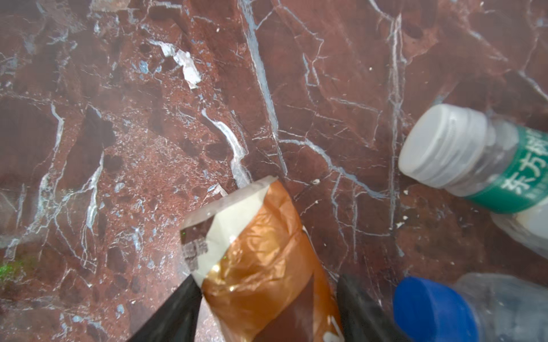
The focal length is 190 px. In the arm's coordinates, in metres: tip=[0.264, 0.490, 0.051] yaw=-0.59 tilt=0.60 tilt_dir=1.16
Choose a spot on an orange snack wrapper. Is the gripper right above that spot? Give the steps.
Orange snack wrapper: pixel (260, 260)
Where the gripper would land: (265, 282)
Error right in the image ≈ 0.001 m
Error up in the image ≈ 0.018 m
Image right, in the arm's axes = (cos(yaw), sin(yaw)) = (cos(-0.59), sin(-0.59)) = (0.831, -0.556)
Image up, in the arm's axes = (-sin(yaw), cos(yaw)) = (0.556, 0.831)
Move = error right · image right + error up · image up = 0.001 · (0.831, -0.556) + 0.018 · (0.556, 0.831) = (0.011, 0.014) m
New position = tip + move = (0.264, 0.490) + (0.011, 0.014) = (0.275, 0.504) m
Distance to move = √(0.011² + 0.014²) = 0.018 m
Lined up (within 0.02 m)? 0.018 < 0.02, so yes
